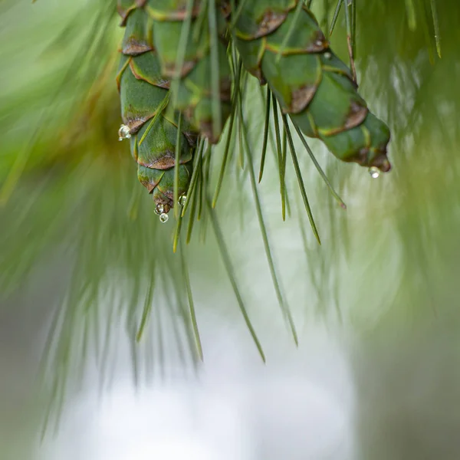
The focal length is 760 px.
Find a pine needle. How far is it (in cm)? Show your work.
Pixel: (264, 231)
Endpoints: (241, 100), (296, 344)
Size in pixels = √((296 - 241)² + (344 - 100)²) = 250 px
True size ≈ 7.0 cm
Depth = focal length · true size / size in pixels = 760 · 7.0 / 250 = 21.3 cm
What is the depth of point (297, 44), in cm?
16.3
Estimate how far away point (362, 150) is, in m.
0.162
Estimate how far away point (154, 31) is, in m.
0.158
